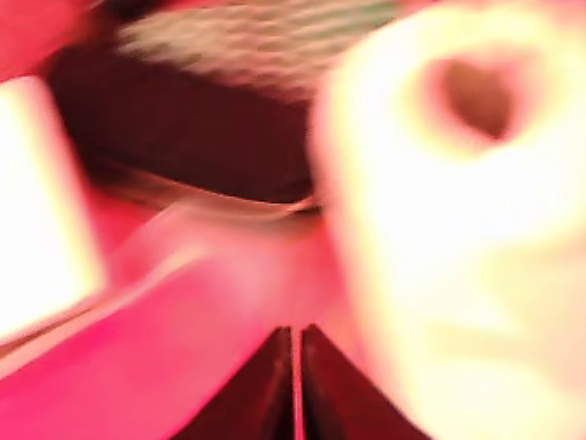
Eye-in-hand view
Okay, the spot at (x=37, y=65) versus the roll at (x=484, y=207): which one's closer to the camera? roll at (x=484, y=207)
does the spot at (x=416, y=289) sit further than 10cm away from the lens yep
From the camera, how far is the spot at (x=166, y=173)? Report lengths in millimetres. 503
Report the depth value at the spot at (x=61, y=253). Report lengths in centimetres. 44.7
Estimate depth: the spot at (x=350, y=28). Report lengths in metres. 0.561
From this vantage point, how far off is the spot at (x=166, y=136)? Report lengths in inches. 20.0
